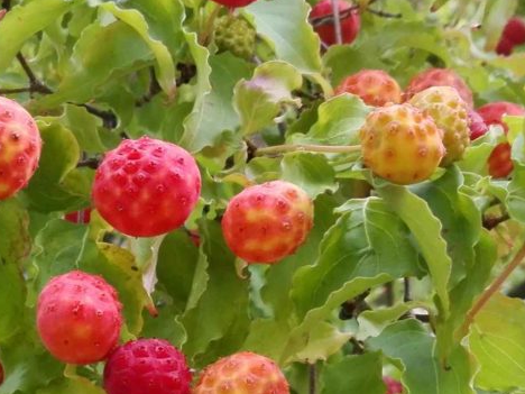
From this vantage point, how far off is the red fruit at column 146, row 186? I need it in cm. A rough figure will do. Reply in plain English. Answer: The distance between the lens and the red fruit at column 146, row 186 is 31 centimeters.
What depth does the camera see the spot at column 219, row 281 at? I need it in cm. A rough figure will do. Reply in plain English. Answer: The spot at column 219, row 281 has a depth from the camera of 34 centimeters.
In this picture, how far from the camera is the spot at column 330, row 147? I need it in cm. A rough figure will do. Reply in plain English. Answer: The z-distance from the camera to the spot at column 330, row 147 is 32 centimeters.
